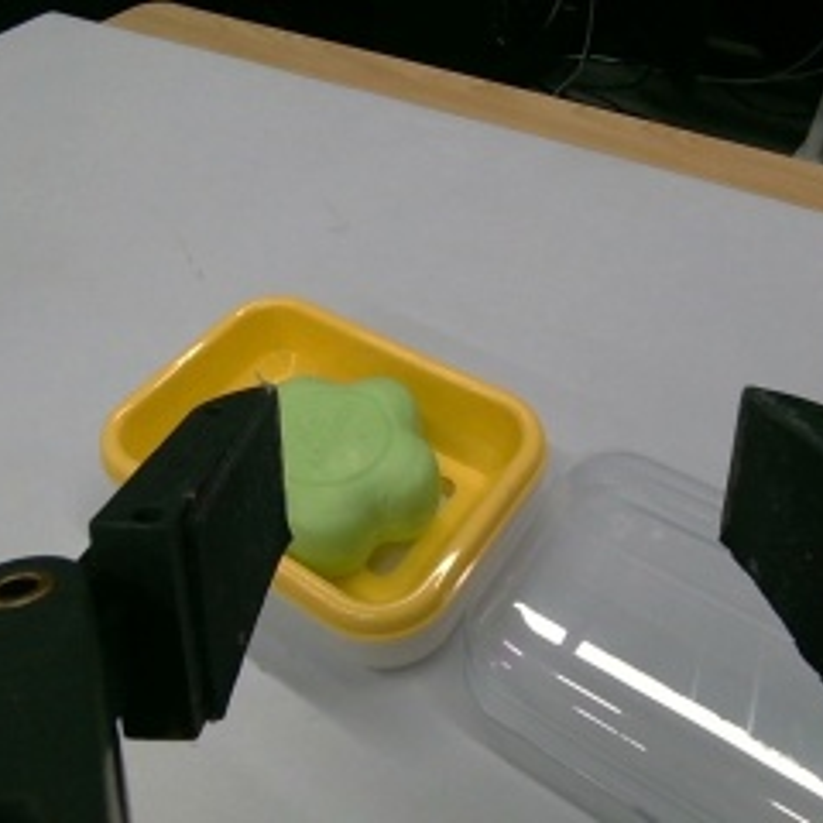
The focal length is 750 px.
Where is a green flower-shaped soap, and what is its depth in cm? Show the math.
Pixel: (358, 464)
Endpoints: (356, 382), (366, 567)
Size in pixels = √((366 - 356)² + (567 - 382)²) = 185 px
Real size ≈ 5.7 cm
Depth = focal length × real size / size in pixels = 750 × 5.7 / 185 = 23.1 cm
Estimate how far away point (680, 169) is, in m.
0.411
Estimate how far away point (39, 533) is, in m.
0.259
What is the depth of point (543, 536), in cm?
24.7
